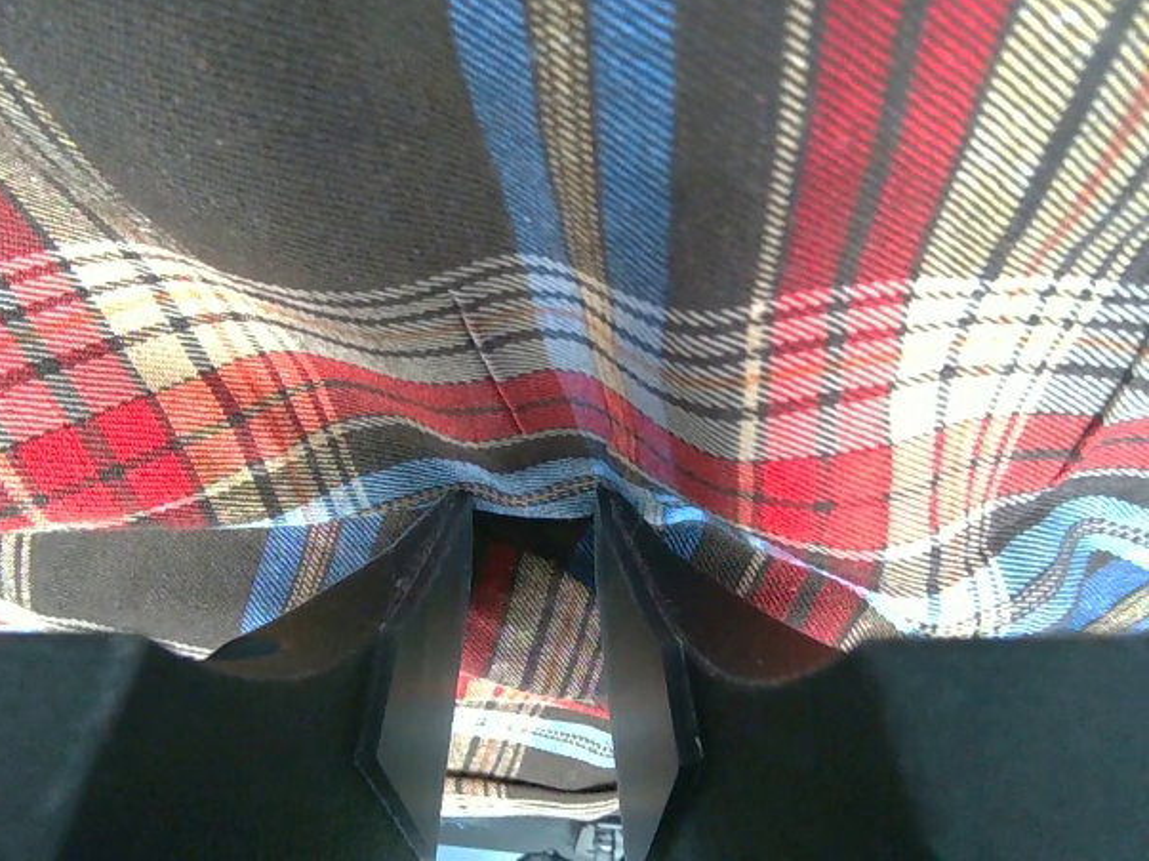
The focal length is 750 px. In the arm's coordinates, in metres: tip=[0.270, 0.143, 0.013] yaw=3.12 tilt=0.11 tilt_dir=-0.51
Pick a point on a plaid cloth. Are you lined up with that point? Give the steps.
Plaid cloth: at (753, 240)
Where the gripper would land: (532, 508)
Error right in the picture ≈ 0.027 m
Error up in the picture ≈ 0.074 m
Picture right, in the arm's axes = (cos(yaw), sin(yaw)) = (cos(3.12), sin(3.12)) = (-1.000, 0.022)
Picture up, in the arm's axes = (-sin(yaw), cos(yaw)) = (-0.022, -1.000)
Move = error right × picture right + error up × picture up = 0.027 × (-1.000, 0.022) + 0.074 × (-0.022, -1.000) = (-0.029, -0.073) m
New position = tip + move = (0.270, 0.143) + (-0.029, -0.073) = (0.241, 0.070) m
Distance to move = √((-0.029)² + (-0.073)²) = 0.079 m
Lined up (within 0.02 m)? 0.079 ≥ 0.02, so no
